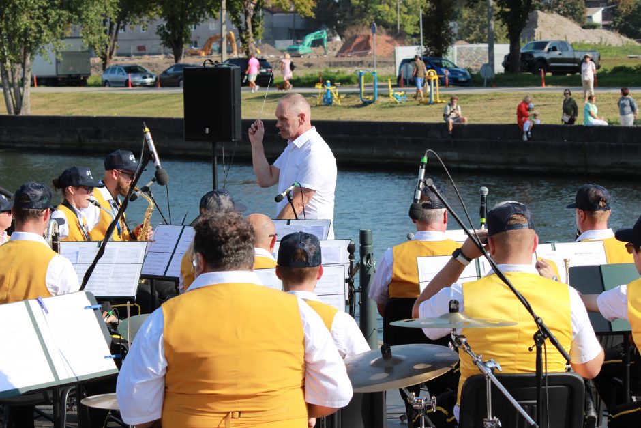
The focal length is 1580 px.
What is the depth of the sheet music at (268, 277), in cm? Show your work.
Edge pixels: (254, 269), (282, 290)
Physical size across the view: about 19.4 cm
Size in pixels = sqrt((282 - 254)^2 + (290 - 269)^2) = 35 px
Depth = focal length * physical size / size in pixels = 1580 * 19.4 / 35 = 875.8 cm
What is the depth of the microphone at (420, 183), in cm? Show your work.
Edge pixels: (421, 156), (415, 221)
Physical size across the view: about 29.1 cm
Size in pixels = sqrt((421 - 415)^2 + (221 - 156)^2) = 65 px
Depth = focal length * physical size / size in pixels = 1580 * 29.1 / 65 = 707.4 cm
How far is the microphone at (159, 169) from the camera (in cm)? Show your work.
Edge pixels: (143, 122), (164, 185)
Physical size across the view: about 36.0 cm
Size in pixels = sqrt((164 - 143)^2 + (185 - 122)^2) = 66 px
Depth = focal length * physical size / size in pixels = 1580 * 36.0 / 66 = 861.8 cm
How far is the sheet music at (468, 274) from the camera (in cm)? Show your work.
Edge pixels: (418, 275), (476, 266)
Physical size across the view: about 34.1 cm
Size in pixels = sqrt((476 - 418)^2 + (275 - 266)^2) = 59 px
Depth = focal length * physical size / size in pixels = 1580 * 34.1 / 59 = 913.2 cm
